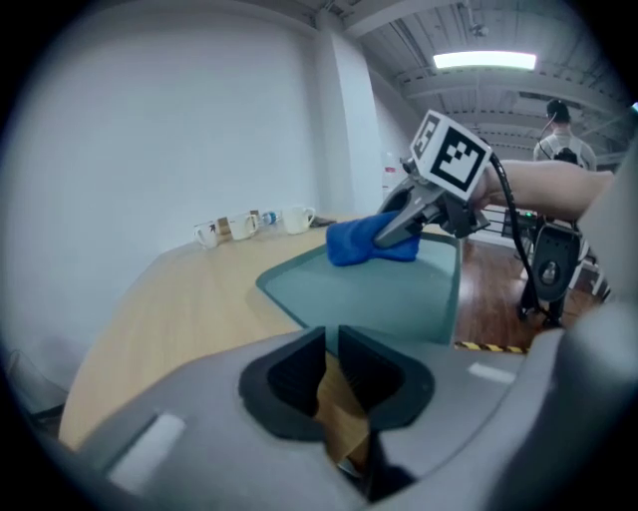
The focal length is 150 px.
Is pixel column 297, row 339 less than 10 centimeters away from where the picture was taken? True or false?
true
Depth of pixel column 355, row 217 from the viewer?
It's 65.7 centimeters away.
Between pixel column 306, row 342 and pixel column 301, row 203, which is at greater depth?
That would be pixel column 301, row 203.
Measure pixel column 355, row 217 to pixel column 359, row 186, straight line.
Somewhere around 63.1 centimeters.
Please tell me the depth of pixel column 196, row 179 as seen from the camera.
64.0 centimeters, roughly.
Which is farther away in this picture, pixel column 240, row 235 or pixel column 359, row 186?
I'd go with pixel column 359, row 186.
